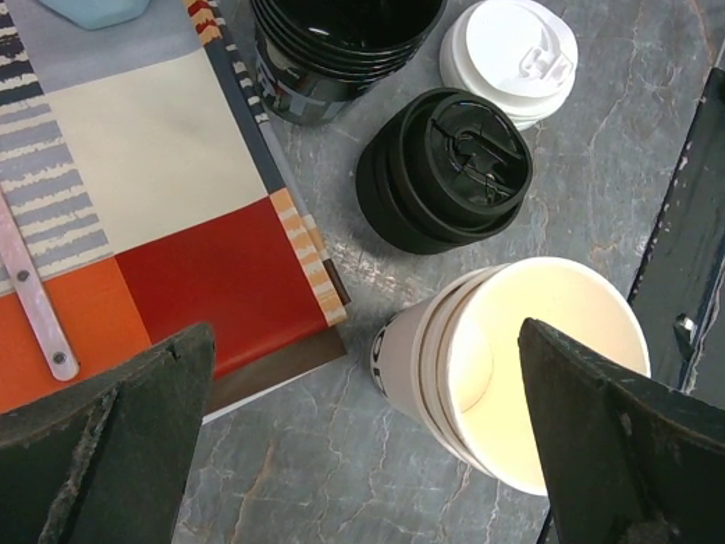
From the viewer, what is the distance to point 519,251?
1.223ft

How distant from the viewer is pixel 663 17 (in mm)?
438

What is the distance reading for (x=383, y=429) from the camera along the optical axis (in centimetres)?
33.1

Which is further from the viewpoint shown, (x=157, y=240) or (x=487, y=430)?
(x=157, y=240)

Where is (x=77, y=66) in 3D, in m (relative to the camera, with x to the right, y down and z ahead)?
(-0.161, -0.116, 0.307)

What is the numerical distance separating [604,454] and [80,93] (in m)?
0.32

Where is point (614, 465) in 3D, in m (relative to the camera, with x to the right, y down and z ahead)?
(0.042, 0.032, 0.089)

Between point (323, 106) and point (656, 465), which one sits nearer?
point (656, 465)

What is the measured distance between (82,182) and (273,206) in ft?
0.34

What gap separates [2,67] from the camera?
29.5cm

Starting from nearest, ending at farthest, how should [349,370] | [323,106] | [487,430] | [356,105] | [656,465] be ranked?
[656,465]
[487,430]
[323,106]
[349,370]
[356,105]

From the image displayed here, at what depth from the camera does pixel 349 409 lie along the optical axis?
32.7cm

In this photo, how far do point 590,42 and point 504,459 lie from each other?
1.135 feet

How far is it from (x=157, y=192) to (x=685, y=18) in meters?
0.44

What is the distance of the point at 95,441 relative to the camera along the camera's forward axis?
88 millimetres

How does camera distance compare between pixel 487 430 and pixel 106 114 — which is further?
pixel 106 114

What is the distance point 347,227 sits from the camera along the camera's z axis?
0.34 meters

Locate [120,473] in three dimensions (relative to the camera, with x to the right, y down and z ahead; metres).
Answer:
(-0.043, 0.036, 0.097)

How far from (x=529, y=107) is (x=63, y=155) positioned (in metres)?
0.28

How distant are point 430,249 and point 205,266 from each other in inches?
5.20

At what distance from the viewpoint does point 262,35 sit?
24.3 cm

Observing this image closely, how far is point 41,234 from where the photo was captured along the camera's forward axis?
0.29 m

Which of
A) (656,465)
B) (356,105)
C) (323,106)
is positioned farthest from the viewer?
(356,105)
